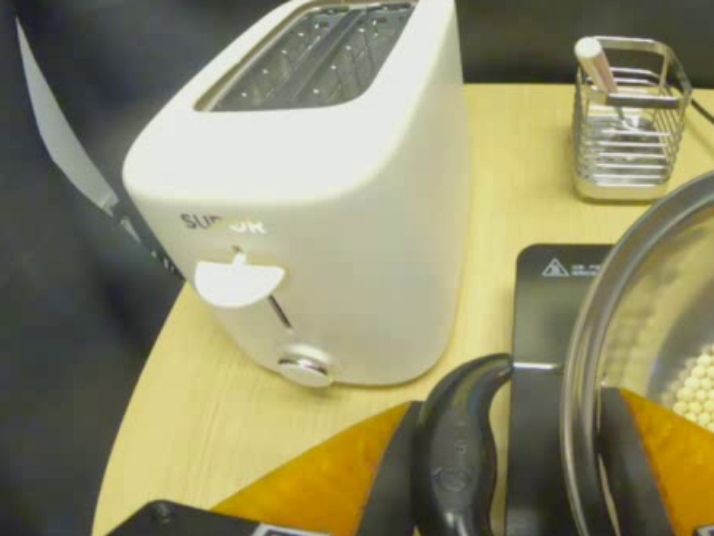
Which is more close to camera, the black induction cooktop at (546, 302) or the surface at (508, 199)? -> The black induction cooktop at (546, 302).
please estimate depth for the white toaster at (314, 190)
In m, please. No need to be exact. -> 0.15 metres.
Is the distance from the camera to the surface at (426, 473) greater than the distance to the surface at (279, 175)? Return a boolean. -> False
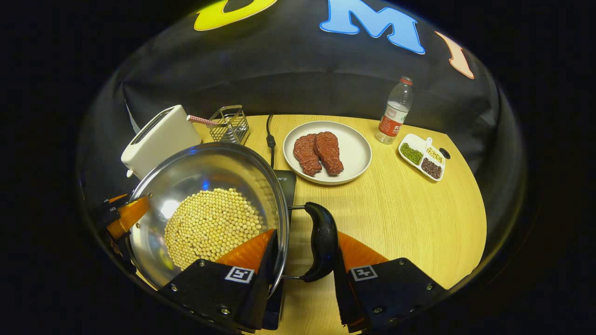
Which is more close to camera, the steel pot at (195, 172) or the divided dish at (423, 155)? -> The steel pot.
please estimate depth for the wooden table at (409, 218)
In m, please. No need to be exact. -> 0.23 metres.
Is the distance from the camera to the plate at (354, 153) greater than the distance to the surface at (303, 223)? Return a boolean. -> True
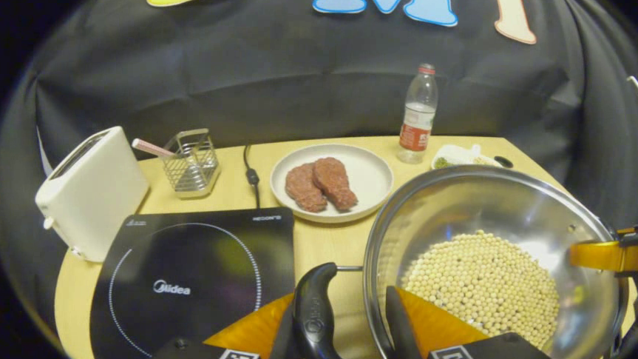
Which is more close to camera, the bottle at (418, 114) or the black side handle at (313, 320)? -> The black side handle.
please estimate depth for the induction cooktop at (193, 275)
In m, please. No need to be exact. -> 0.21 metres.
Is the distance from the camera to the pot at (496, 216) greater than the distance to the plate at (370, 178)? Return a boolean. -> False
